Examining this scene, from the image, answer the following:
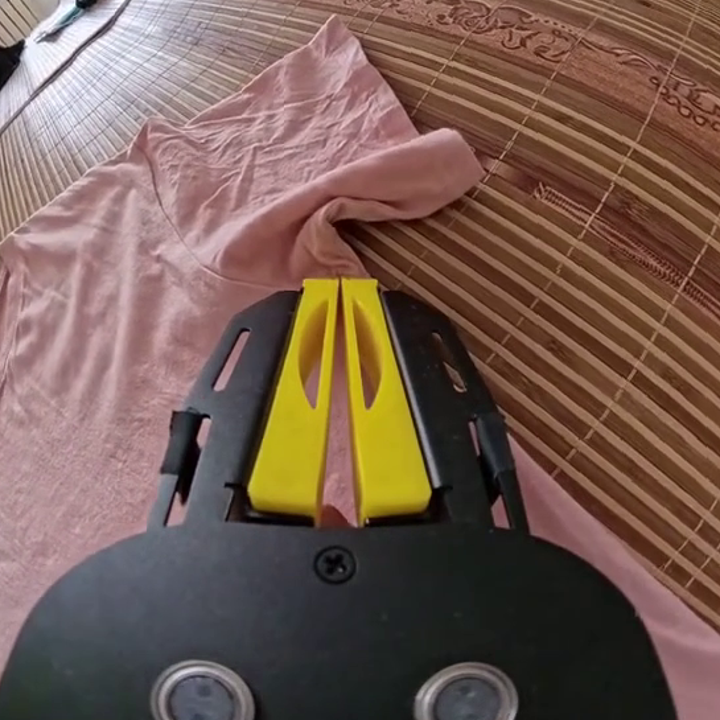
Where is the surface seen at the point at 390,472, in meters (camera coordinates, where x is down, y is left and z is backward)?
(0.023, -0.006, -0.075)

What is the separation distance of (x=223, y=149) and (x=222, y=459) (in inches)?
11.82

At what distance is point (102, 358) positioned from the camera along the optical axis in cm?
26.3

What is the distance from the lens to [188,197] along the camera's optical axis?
0.901 ft

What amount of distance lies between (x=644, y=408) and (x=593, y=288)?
0.076 m

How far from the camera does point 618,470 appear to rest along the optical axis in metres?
0.181

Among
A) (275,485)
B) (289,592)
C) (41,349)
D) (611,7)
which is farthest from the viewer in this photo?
(41,349)

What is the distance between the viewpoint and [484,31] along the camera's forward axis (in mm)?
211

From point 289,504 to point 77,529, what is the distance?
11.55 inches

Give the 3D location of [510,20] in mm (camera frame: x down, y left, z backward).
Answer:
(-261, -129, -204)

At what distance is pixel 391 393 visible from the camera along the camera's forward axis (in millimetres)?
88

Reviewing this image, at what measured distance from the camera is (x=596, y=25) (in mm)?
180

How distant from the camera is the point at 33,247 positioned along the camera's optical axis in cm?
29.8

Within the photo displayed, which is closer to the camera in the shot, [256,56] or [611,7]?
[611,7]

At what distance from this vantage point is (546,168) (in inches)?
8.07

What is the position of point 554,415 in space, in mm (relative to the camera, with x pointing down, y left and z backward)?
(34, -107, -196)

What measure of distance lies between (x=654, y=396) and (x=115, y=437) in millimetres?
358

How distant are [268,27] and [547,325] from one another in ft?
1.314

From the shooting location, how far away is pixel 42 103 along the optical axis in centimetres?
41.1

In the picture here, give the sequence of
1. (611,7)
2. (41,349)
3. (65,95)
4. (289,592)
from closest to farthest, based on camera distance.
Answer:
(289,592)
(611,7)
(41,349)
(65,95)

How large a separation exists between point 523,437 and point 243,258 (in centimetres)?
21.0

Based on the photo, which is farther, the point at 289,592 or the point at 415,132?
the point at 415,132

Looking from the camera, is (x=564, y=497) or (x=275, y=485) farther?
(x=564, y=497)
